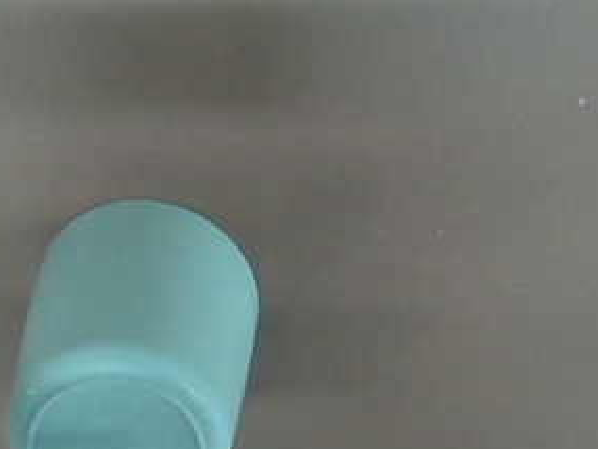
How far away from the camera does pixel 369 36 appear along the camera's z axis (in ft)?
0.813

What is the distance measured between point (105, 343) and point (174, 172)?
80 millimetres

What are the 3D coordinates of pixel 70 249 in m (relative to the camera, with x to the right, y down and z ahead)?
(-0.071, 0.008, 0.243)

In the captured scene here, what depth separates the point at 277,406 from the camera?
0.290 m

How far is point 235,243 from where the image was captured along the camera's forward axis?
267 millimetres

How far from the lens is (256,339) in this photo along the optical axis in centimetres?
28.0

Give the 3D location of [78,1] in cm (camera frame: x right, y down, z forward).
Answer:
(-6.5, -6.5, 23.6)

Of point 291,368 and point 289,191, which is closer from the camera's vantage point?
point 289,191

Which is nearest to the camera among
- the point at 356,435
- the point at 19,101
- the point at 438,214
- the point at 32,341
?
the point at 32,341

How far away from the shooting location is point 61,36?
239 millimetres

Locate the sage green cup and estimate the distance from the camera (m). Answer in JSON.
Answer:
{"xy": [132, 389], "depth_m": 0.188}

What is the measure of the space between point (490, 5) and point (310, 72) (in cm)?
5.5

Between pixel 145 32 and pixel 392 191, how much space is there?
92 mm

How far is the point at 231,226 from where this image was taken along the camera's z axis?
10.42 inches

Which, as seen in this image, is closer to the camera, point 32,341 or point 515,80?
point 32,341

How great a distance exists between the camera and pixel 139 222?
0.813 feet

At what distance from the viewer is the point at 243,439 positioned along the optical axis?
0.294m

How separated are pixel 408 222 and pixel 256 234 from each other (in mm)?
50
